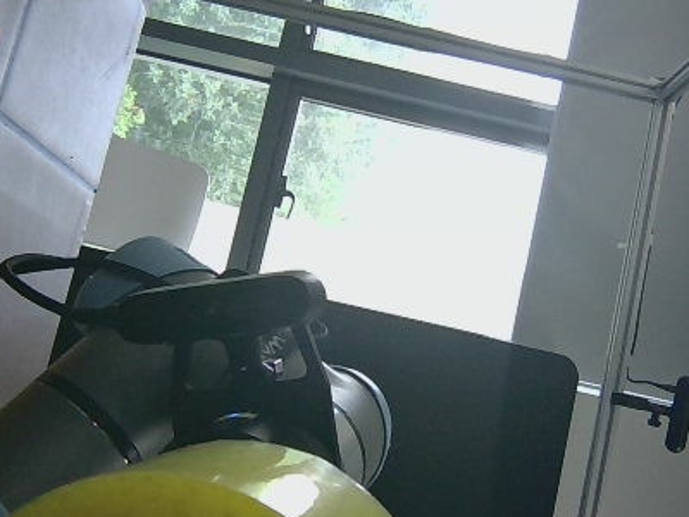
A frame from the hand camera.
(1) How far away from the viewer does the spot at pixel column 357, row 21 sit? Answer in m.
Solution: Roughly 1.406 metres from the viewpoint.
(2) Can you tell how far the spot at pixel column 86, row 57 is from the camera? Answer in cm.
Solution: 122.9 centimetres from the camera.
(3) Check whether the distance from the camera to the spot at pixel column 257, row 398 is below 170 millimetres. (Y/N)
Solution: N.
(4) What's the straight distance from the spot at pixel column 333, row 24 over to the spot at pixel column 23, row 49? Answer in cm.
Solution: Approximately 55.9 centimetres.
